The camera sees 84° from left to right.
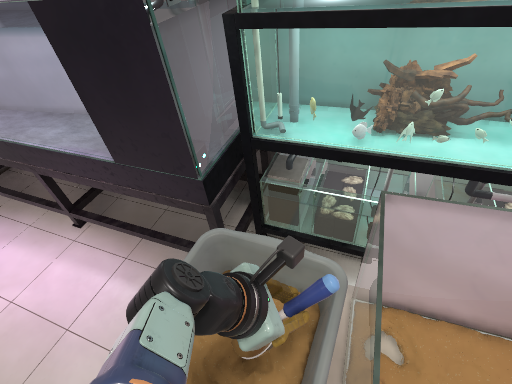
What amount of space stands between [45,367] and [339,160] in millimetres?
1453

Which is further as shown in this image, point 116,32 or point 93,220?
point 93,220

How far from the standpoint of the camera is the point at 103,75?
2.750 feet

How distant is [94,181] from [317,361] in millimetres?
1225

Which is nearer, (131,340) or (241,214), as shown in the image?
(131,340)

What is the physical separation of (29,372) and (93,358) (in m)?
0.260

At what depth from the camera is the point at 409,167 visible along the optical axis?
91.8cm

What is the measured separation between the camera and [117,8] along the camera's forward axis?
26.63 inches

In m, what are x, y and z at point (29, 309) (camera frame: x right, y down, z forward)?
(-1.105, 0.573, 1.375)

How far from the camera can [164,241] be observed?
1445 millimetres

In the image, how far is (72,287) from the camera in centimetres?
144.3

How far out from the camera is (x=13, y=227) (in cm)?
181.3

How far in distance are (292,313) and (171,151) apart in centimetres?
71.5

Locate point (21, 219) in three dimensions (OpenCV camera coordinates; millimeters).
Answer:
(-1548, 182, 1862)

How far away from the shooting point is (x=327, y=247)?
1353 mm

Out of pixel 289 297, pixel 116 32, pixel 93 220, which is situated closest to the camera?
pixel 289 297

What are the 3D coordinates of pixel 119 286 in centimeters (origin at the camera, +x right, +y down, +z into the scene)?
(-68.7, 47.6, 142.0)

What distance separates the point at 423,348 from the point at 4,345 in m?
1.655

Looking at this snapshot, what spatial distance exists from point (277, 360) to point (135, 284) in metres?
1.079

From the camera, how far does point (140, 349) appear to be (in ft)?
0.510

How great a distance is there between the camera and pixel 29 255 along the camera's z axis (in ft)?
5.339

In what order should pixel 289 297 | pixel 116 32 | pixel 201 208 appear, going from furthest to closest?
1. pixel 201 208
2. pixel 116 32
3. pixel 289 297

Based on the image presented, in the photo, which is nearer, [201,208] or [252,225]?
[201,208]
